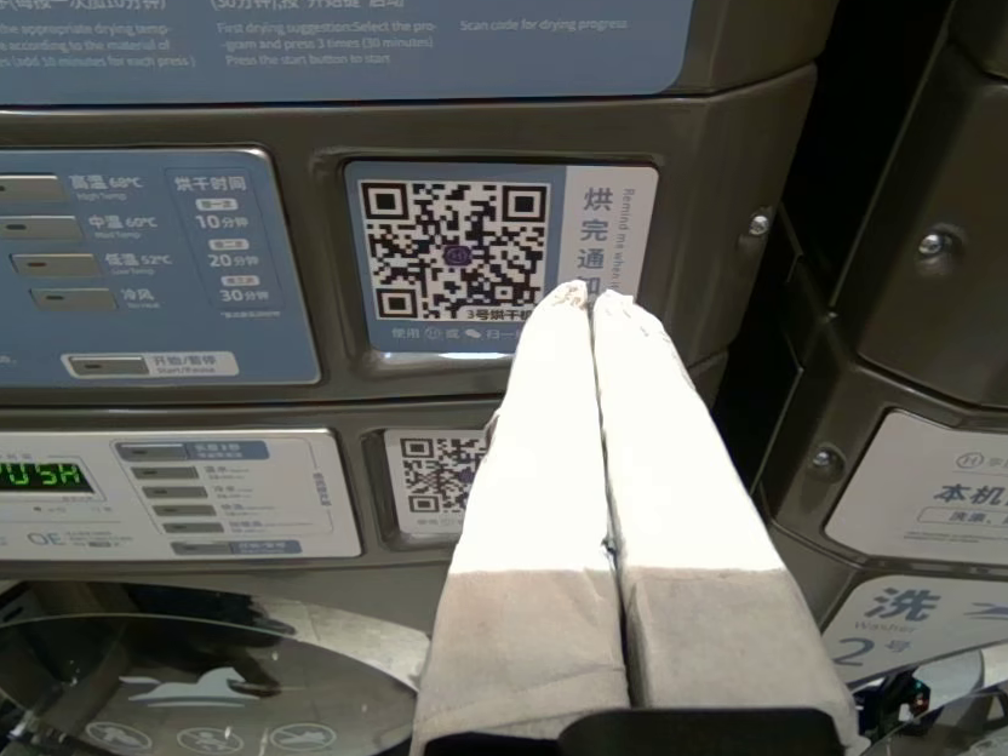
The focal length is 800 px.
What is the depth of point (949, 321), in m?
0.309
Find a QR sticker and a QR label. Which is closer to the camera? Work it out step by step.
QR sticker: at (453, 230), depth ≈ 26.3 cm
QR label: at (433, 454), depth ≈ 35.4 cm
Depths: 26.3 < 35.4
Closer to the camera: QR sticker
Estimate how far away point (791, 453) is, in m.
0.412
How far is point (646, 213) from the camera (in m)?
0.261
